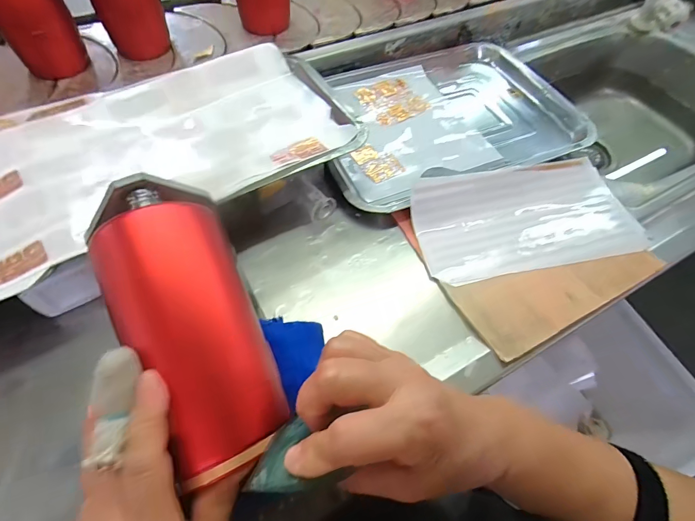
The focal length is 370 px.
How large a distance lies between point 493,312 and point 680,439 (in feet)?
2.776

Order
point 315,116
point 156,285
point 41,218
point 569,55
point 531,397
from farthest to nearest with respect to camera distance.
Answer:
1. point 531,397
2. point 569,55
3. point 315,116
4. point 41,218
5. point 156,285

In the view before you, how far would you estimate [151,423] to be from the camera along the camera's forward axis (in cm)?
19.4

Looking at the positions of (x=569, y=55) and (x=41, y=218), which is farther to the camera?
(x=569, y=55)

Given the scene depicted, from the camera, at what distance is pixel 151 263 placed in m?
0.236

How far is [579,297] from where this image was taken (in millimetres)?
366

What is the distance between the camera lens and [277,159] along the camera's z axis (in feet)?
1.282

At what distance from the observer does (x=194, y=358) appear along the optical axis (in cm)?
22.4

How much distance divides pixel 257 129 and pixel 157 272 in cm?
23.2

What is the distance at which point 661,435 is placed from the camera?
2.810 ft

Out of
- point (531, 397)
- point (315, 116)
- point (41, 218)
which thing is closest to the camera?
point (41, 218)

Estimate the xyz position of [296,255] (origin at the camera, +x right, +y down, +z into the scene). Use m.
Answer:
(-0.053, -0.006, 0.386)

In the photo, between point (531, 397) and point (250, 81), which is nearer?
point (250, 81)

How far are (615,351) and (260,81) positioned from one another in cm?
96.9

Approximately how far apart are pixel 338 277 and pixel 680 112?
0.729 metres

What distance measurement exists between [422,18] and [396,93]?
0.167m

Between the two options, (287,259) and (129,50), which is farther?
(129,50)

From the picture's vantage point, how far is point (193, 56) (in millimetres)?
523

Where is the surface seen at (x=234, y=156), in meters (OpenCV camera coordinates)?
(-0.119, -0.110, 0.388)

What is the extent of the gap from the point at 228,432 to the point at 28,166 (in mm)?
339

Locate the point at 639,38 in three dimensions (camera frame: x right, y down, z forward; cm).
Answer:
(52.8, -40.3, 67.0)

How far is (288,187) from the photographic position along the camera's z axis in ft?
1.345

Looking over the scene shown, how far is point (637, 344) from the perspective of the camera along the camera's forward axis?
839mm
